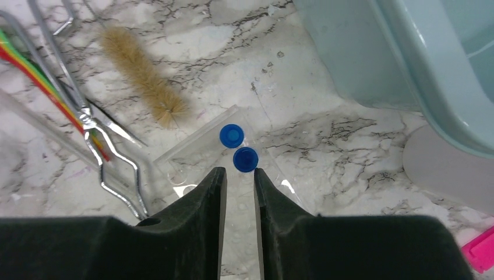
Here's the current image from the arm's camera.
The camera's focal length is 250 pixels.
approach-axis distance from the fingertips to the metal tweezers at column 74, row 99 (centimetres): 8.3
the metal tweezers at column 74, row 99 left or right of hand: left
hand lateral shift for the blue cap at column 246, row 158 (centimetres): 0.4 to the right
